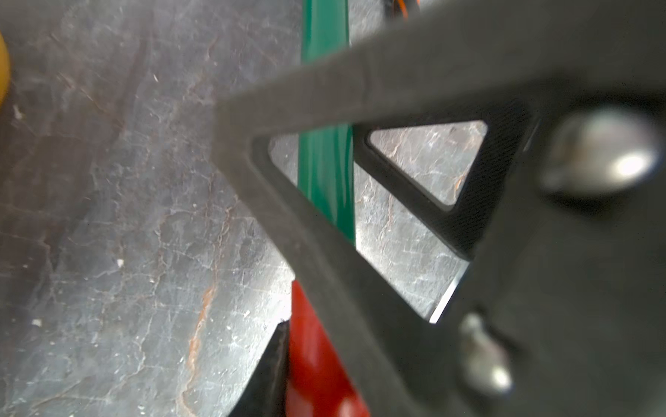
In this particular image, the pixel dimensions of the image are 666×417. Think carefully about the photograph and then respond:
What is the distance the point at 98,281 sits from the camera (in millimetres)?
152

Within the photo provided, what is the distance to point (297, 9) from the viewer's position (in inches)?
6.72

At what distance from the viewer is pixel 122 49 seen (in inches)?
5.74

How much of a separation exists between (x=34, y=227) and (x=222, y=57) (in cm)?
14.6

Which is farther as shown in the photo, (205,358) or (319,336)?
(205,358)

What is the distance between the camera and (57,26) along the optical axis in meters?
0.136

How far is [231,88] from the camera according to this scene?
0.537 ft

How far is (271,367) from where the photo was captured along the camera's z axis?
2.87 inches

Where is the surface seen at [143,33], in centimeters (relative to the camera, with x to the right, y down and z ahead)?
(-11.7, -10.1, 14.8)

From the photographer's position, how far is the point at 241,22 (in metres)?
0.162

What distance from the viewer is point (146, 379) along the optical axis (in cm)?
16.4

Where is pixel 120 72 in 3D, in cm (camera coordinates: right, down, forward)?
(-12.9, -7.8, 14.6)

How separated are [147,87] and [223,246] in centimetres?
10.5

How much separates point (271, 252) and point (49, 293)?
131 mm

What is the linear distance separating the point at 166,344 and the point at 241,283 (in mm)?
59

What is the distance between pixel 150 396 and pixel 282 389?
0.525 feet

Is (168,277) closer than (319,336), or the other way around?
(319,336)

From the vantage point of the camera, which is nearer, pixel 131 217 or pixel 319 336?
pixel 319 336

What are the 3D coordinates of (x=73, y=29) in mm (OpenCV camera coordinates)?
(-151, -97, 139)

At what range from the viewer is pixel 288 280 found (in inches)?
7.25

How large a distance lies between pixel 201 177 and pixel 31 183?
90 millimetres
